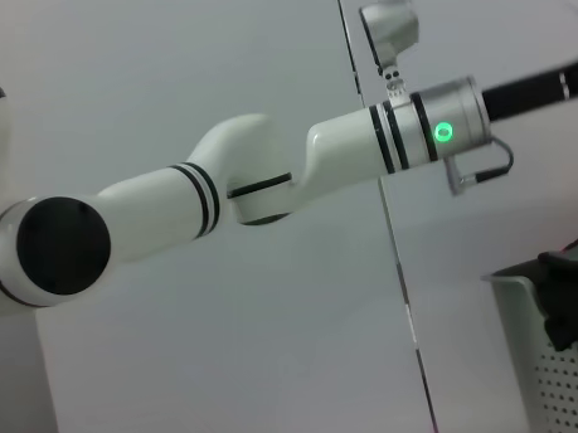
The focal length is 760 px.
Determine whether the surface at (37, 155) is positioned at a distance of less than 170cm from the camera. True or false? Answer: True.
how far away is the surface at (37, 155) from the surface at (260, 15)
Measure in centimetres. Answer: 27.7cm.
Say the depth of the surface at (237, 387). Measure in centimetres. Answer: 80.4cm.
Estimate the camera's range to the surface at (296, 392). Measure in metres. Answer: 0.799m.
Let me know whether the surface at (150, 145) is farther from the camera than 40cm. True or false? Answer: True.
